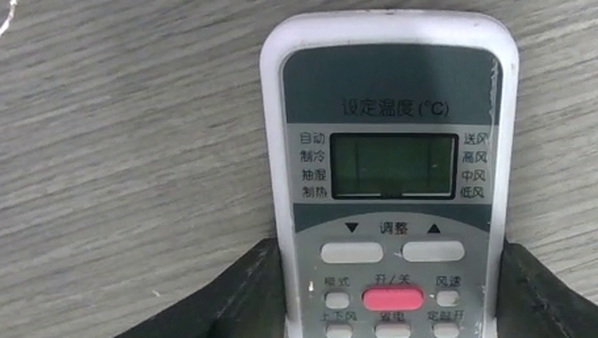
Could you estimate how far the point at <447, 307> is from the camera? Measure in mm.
132 millimetres.

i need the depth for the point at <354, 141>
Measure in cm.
12.1 centimetres.

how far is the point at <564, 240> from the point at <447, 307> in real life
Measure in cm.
4.0 centimetres.

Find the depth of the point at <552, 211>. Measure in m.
0.140 metres.

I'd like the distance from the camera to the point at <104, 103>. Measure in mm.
143 millimetres.

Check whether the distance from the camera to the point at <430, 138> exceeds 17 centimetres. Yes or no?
No.

